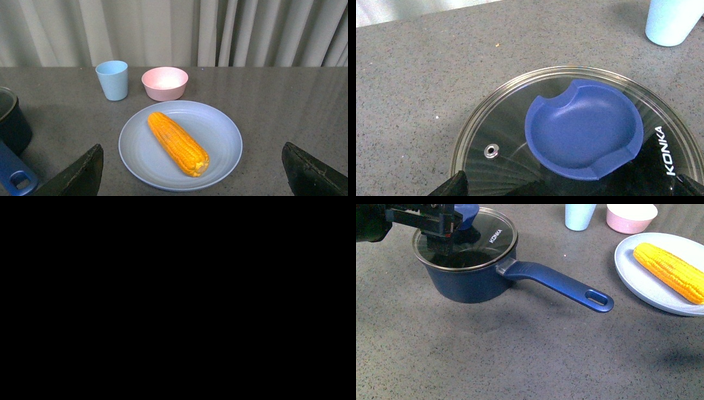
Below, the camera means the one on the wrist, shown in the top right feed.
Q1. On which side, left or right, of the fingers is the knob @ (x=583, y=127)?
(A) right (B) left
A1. (A)

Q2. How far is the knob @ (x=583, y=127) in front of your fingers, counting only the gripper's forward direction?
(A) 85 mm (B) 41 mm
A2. (B)

